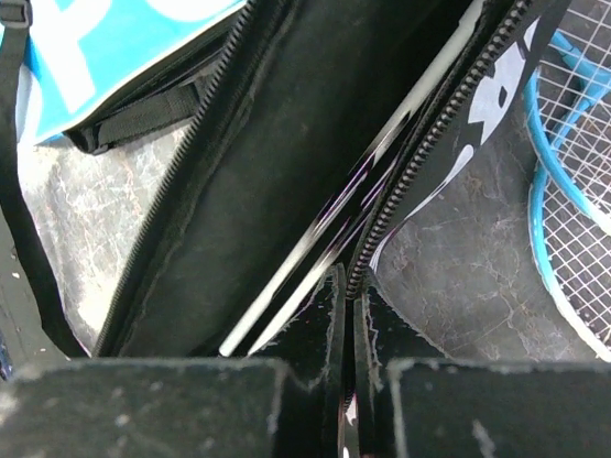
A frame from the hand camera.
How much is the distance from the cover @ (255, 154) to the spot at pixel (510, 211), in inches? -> 7.9 in
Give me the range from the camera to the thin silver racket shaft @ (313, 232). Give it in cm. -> 14.7 cm
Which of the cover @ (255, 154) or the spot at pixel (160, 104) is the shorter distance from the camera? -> the cover @ (255, 154)
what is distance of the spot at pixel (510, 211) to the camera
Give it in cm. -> 27.7 cm
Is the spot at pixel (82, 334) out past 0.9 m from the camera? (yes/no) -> no
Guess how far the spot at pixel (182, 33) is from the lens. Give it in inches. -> 11.5 in
